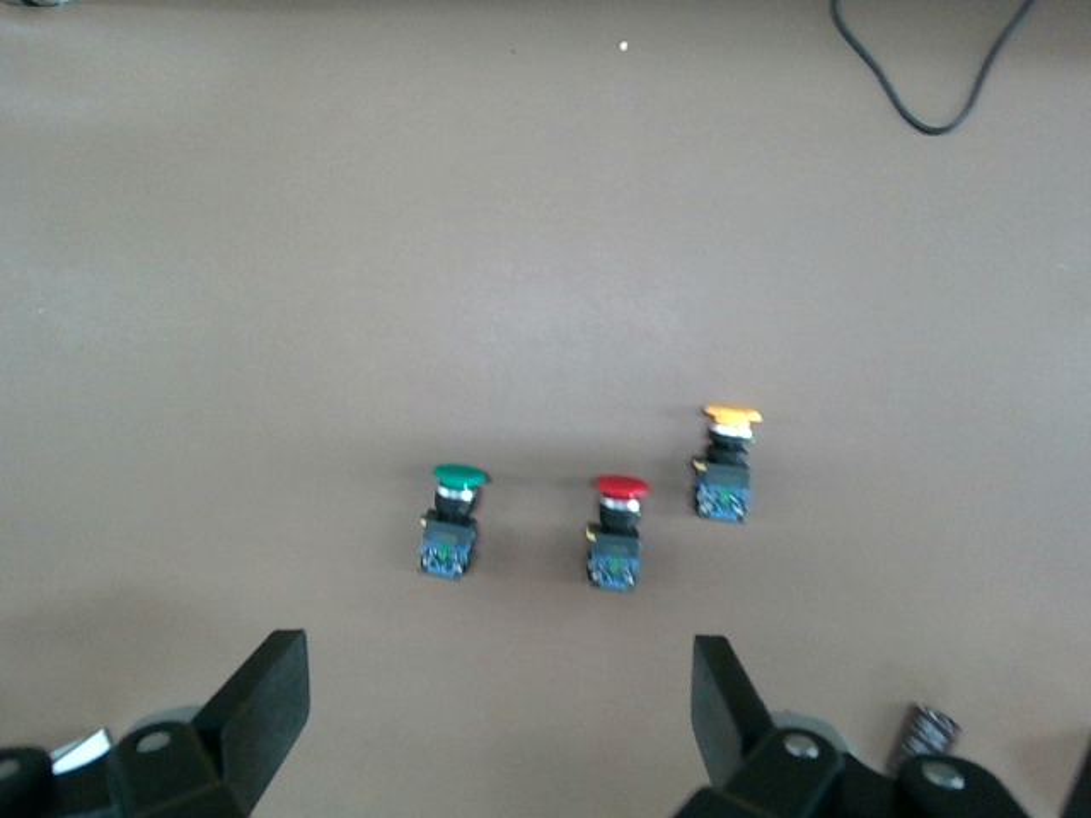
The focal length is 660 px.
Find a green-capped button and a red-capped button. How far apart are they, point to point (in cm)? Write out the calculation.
Green-capped button: pixel (452, 476), depth ≈ 47.1 cm
Red-capped button: pixel (616, 486), depth ≈ 47.2 cm
Offset across the image ≈ 11.7 cm
Depth offset = 47.2 - 47.1 = 0.1 cm
Straight-line distance = √(offset across the image² + depth offset²) = √(11.7² + 0.1²) = 11.7 cm
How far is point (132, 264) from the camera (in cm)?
50.5
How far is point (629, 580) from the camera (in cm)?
47.2
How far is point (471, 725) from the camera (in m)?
0.513
